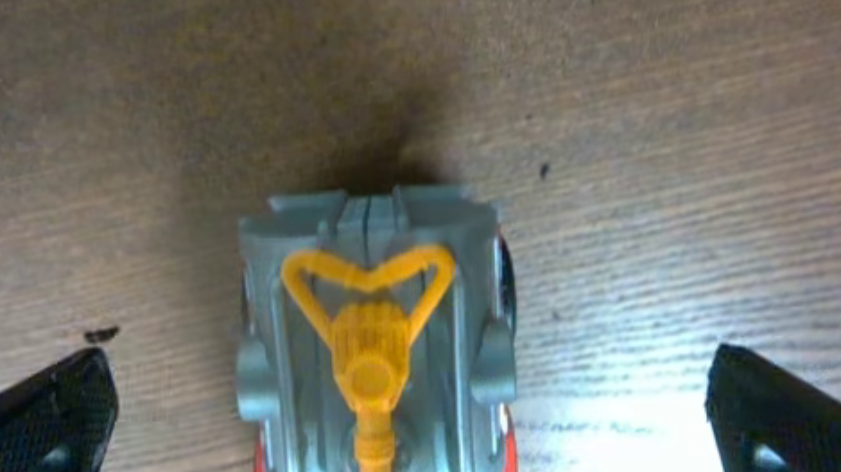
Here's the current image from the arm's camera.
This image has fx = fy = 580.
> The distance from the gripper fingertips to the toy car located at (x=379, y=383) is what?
It measures 0.5in.
